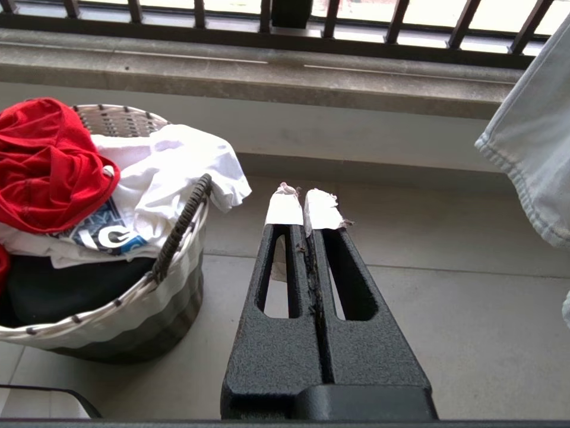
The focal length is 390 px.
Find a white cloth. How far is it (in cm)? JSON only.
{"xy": [162, 161], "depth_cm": 51.5}
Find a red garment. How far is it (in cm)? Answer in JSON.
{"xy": [15, 167], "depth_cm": 48.9}
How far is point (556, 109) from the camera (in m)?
0.421
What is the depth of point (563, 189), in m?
0.400
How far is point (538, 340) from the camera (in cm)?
76.8
